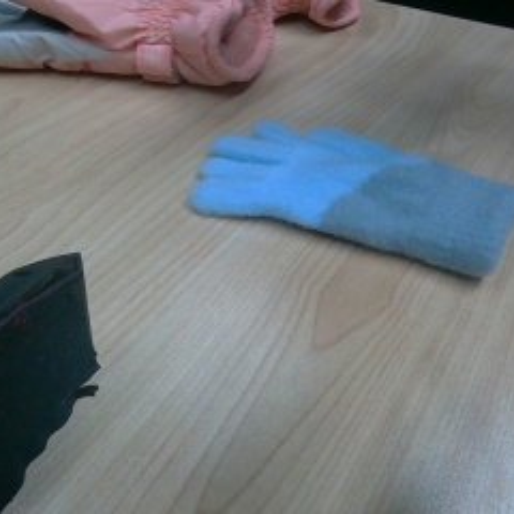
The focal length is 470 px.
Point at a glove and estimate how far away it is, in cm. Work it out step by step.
Location: (328, 180)
Opposite edges: (210, 158), (513, 227)
Size in the image = √((513 - 210)² + (227 - 158)²) = 311 px
Physical size ≈ 12.8 cm
Distance = focal length × physical size / size in the image = 470 × 12.8 / 311 = 19.3 cm
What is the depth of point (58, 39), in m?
0.264
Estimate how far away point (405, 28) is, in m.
0.369
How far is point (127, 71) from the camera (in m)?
0.273
